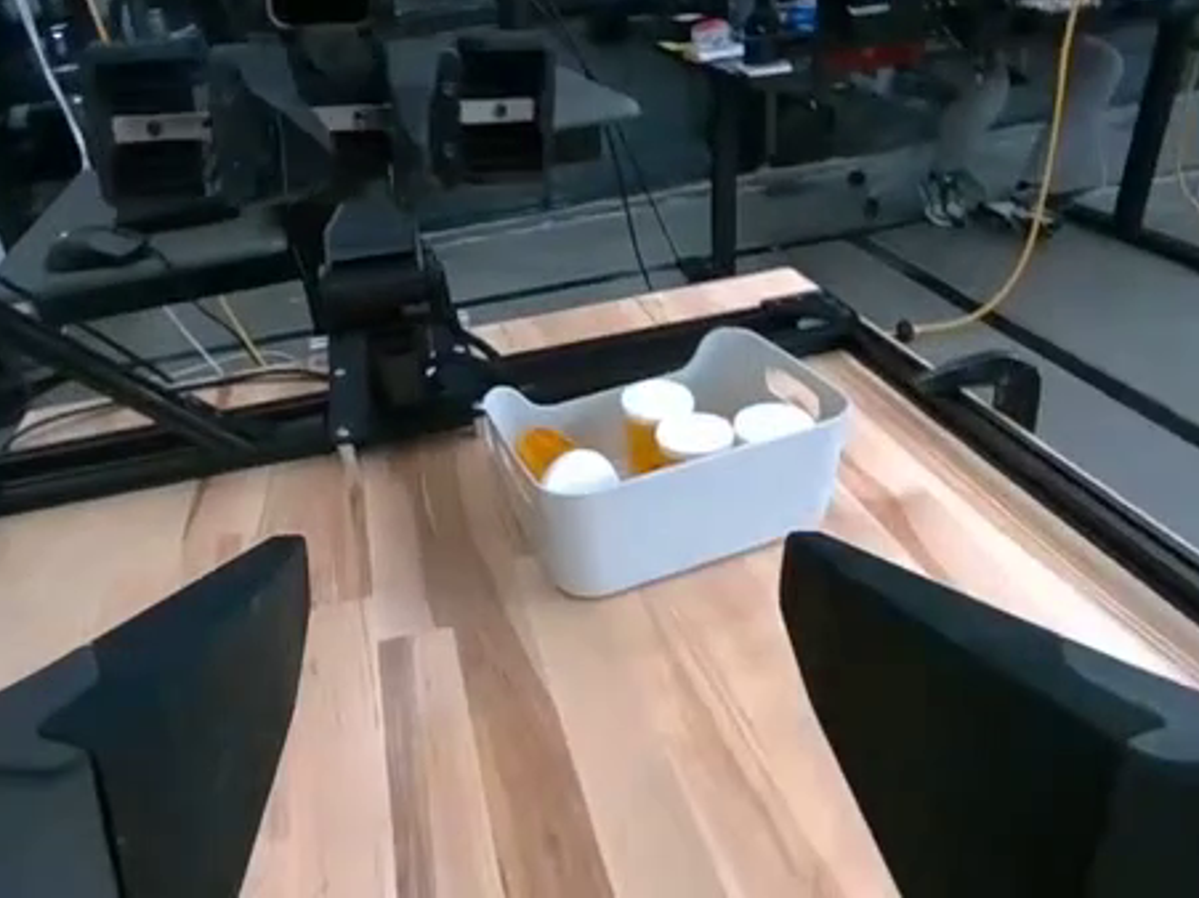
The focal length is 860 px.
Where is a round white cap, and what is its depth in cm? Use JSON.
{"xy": [766, 421], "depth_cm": 49.9}
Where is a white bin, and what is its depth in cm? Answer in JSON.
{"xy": [689, 514], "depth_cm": 47.6}
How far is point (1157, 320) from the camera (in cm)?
231.0
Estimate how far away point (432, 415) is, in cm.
66.8
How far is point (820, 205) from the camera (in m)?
3.393
